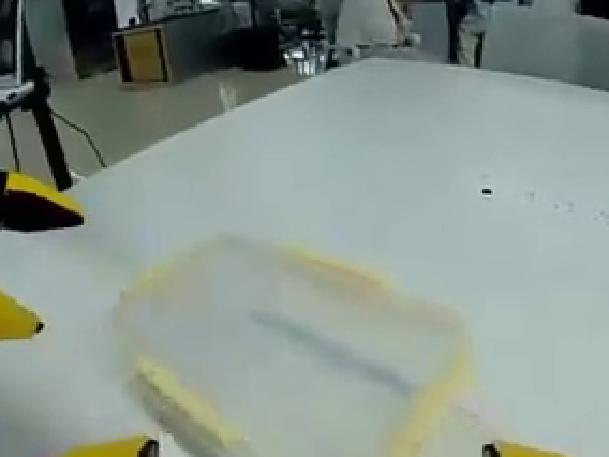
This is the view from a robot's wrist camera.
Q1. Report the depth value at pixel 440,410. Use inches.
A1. 9.2 in

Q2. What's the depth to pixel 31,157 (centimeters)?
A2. 283.8 cm

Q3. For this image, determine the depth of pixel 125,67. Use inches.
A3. 180.5 in

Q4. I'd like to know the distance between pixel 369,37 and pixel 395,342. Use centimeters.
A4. 212.0 cm

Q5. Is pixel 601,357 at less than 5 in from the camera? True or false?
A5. False

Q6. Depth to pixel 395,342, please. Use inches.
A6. 11.2 in

